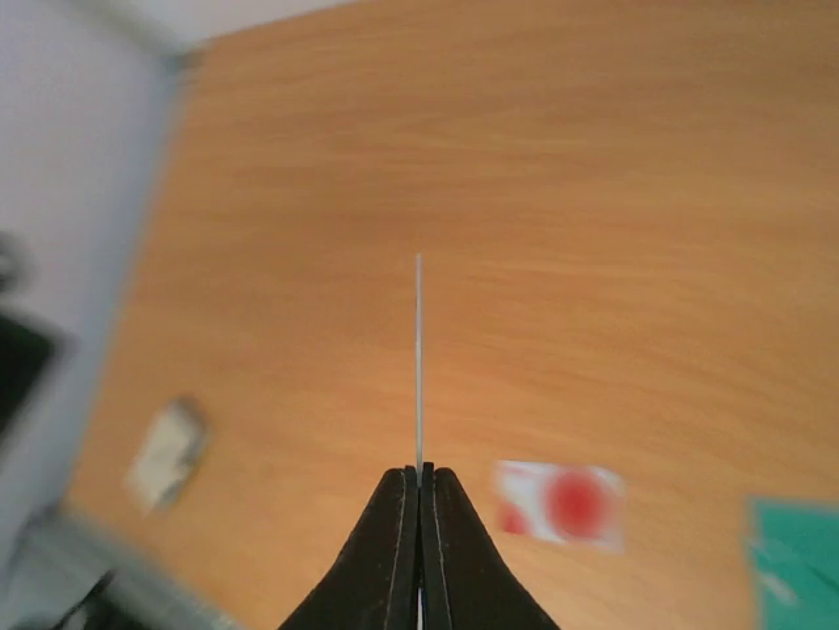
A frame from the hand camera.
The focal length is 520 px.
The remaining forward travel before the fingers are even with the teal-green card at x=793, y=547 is 14 cm.
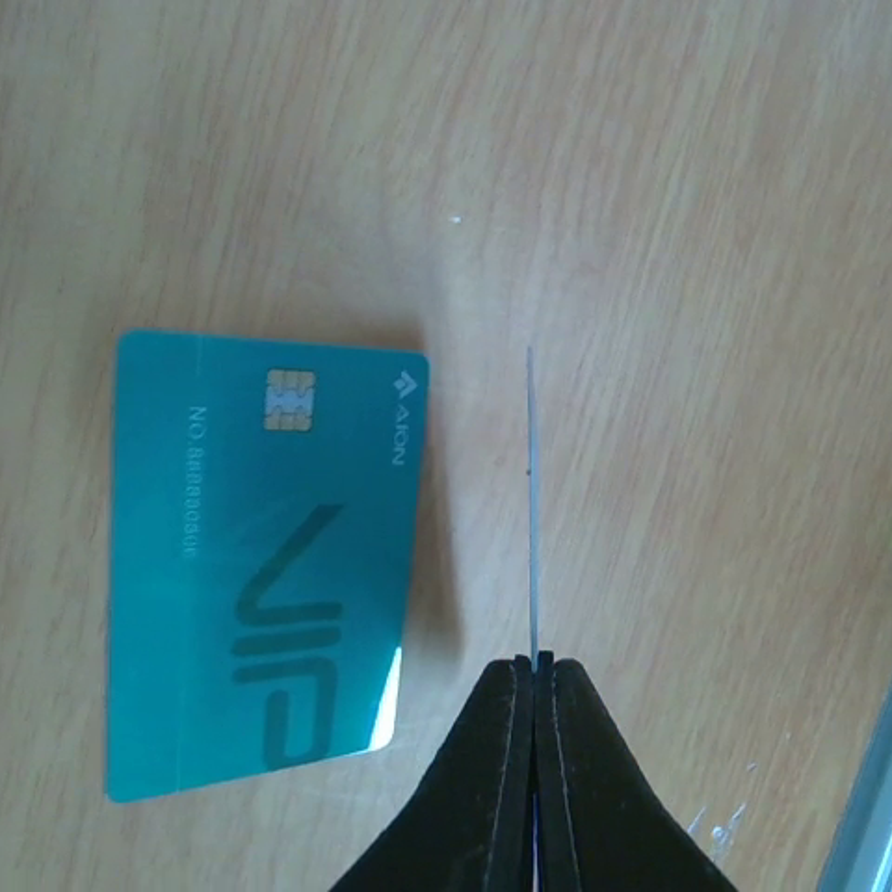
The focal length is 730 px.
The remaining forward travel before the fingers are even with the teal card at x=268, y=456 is 4 cm.
